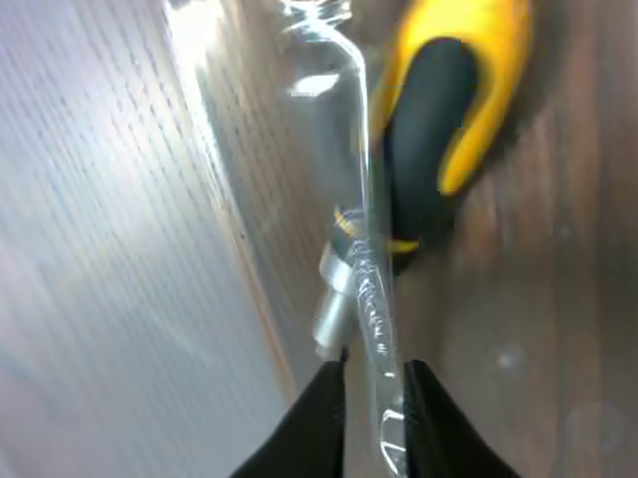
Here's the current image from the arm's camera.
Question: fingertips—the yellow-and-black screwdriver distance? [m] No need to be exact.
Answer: 0.08

